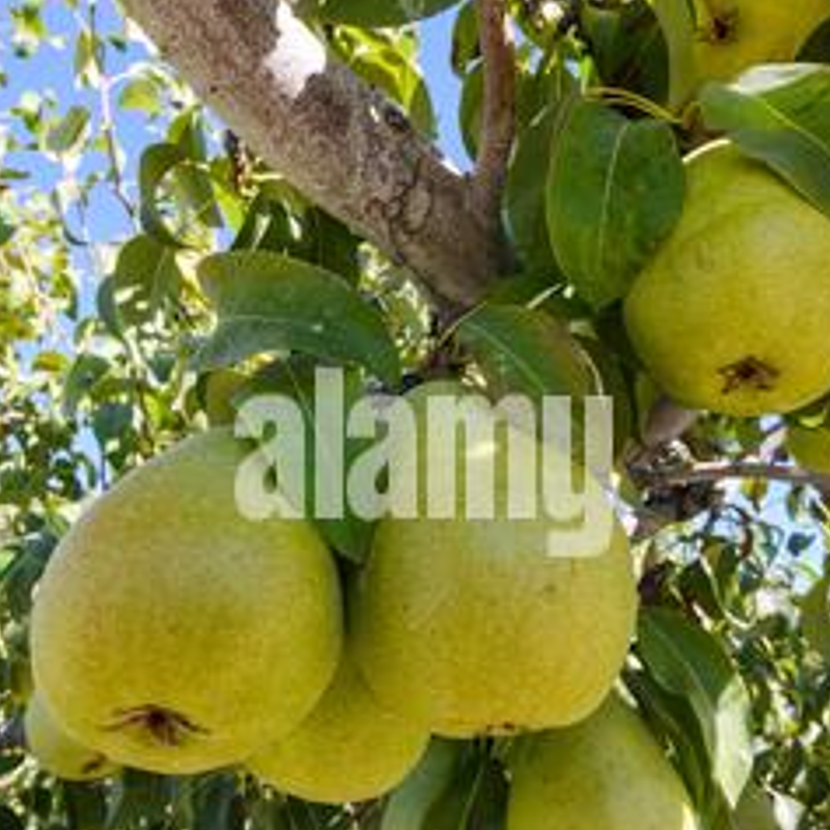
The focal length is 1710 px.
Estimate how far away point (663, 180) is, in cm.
49.1
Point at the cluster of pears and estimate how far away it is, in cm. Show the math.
Position in the image: (372, 667)
Opposite edges: (57, 562), (681, 786)
Size in the image = √((681 - 57)² + (786 - 562)²) = 663 px
True size ≈ 17.2 cm
Depth = focal length · true size / size in the image = 1710 · 17.2 / 663 = 44.4 cm
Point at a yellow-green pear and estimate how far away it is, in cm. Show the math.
Position in the image: (492, 583)
Opposite edges: (478, 397), (502, 730)
Size in the image = √((502 - 478)² + (730 - 397)²) = 334 px
True size ≈ 8.6 cm
Depth = focal length · true size / size in the image = 1710 · 8.6 / 334 = 44.0 cm
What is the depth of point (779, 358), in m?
0.49
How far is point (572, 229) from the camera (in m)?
0.48
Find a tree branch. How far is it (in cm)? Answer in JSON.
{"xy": [492, 15], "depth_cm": 53.9}
